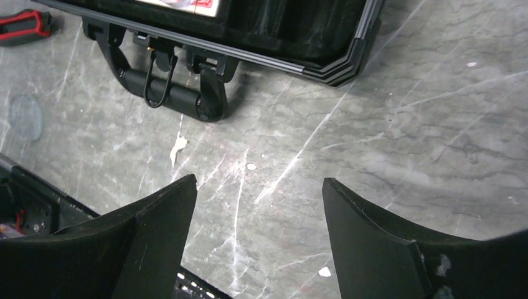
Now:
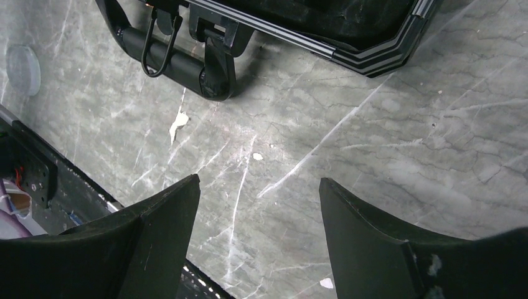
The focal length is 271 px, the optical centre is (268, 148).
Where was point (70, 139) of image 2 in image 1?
[72, 176]
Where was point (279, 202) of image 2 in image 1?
[274, 205]
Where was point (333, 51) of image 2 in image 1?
[302, 69]
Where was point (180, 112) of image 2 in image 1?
[179, 137]
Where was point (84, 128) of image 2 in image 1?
[87, 163]
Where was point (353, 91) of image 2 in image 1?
[324, 101]
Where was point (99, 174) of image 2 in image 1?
[102, 205]
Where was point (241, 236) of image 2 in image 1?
[243, 242]
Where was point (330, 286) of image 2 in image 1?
[328, 274]
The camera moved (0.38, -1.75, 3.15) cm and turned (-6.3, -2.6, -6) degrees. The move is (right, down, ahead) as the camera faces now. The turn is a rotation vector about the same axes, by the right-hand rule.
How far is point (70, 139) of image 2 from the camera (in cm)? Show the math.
In image 1: (72, 176)
Lens distortion: small
Corrected for the turn = (72, 176) rotated by (6.3, 2.6, 6) degrees = (90, 126)
Parallax in x = 90 - 70 = 20 px
Pixels from centre = 90 - 268 = -178 px
Depth = (focal length * move right - pixels from centre * move ahead) / parallax = (271 * 0.38 - (-178) * 3.15) / 20 = (102.98 - (-560.7)) / 20 = 663.68 / 20 = 33.2 cm
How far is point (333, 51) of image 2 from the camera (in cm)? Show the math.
In image 1: (302, 69)
Lens distortion: small
Corrected for the turn = (302, 69) rotated by (6.3, 2.6, 6) degrees = (326, 40)
Parallax in y = 40 - 51 = -11 px
Pixels from centre = 40 - 148 = -108 px
Depth = (focal length * move down - pixels from centre * move ahead) / parallax = (271 * (-1.75) - (-108) * 3.15) / (-11) = (-474.25 - (-340.2)) / (-11) = -134.05 / (-11) = 12.2 cm
